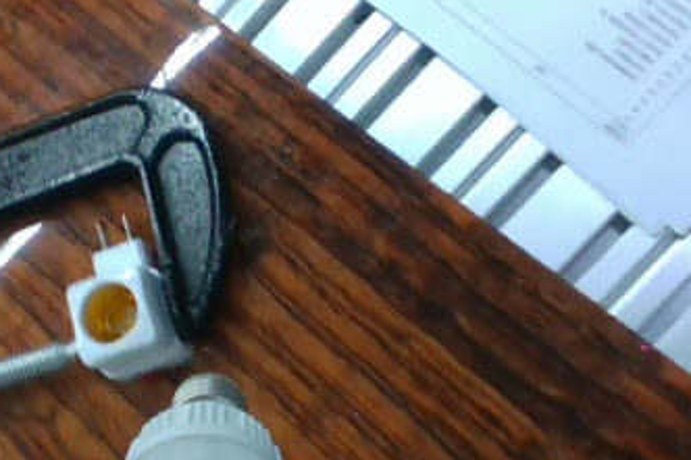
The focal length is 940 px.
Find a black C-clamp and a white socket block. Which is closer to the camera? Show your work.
Black C-clamp: pixel (132, 134), depth ≈ 47.8 cm
White socket block: pixel (150, 350), depth ≈ 43.4 cm
Compare the depths: 43.4 < 47.8
Closer: white socket block
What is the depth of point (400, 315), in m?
0.433
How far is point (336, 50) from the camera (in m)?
0.472
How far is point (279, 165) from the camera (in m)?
0.467
